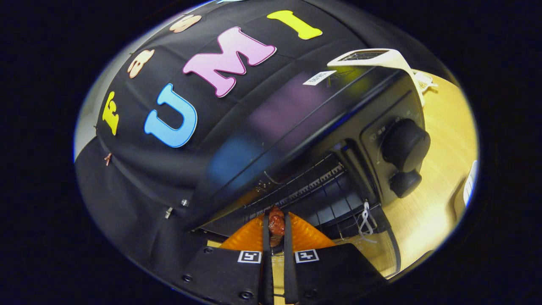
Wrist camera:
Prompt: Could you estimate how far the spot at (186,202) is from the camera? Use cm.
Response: around 42.2 centimeters

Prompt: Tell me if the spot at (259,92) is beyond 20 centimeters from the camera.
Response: yes

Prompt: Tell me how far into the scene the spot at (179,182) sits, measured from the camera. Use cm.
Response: around 68.1 centimeters

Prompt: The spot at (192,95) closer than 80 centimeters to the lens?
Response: yes

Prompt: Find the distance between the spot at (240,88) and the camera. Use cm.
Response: around 49.9 centimeters

